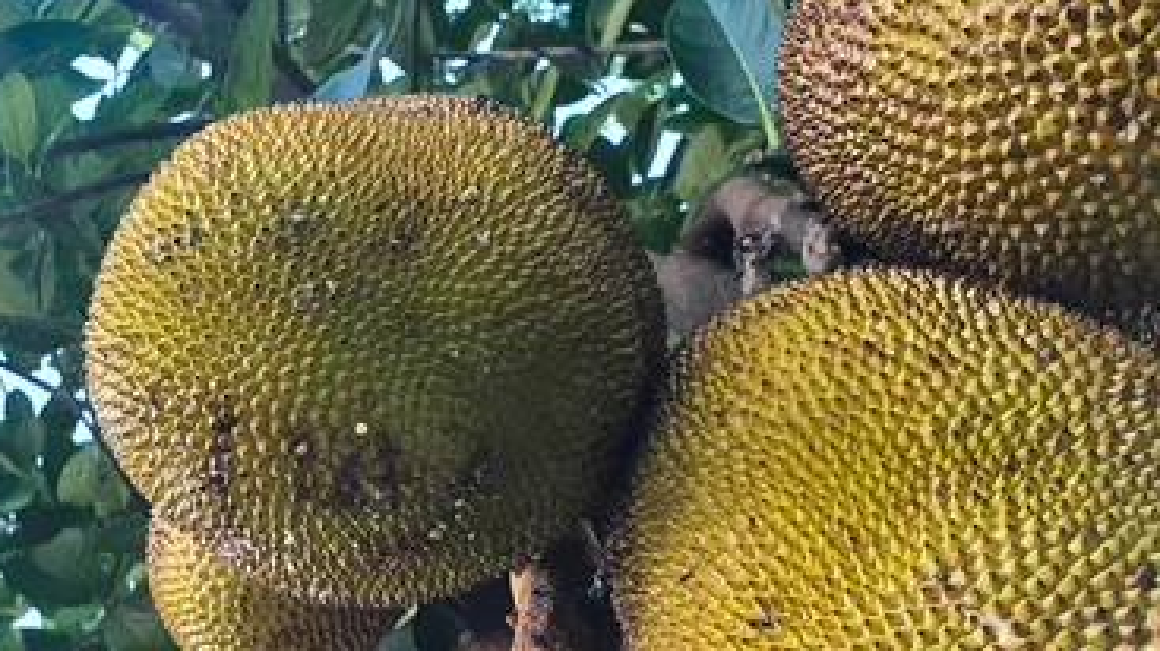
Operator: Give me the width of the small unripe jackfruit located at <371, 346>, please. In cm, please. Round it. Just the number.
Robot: 24
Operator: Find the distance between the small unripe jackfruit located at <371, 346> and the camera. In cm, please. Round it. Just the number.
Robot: 114
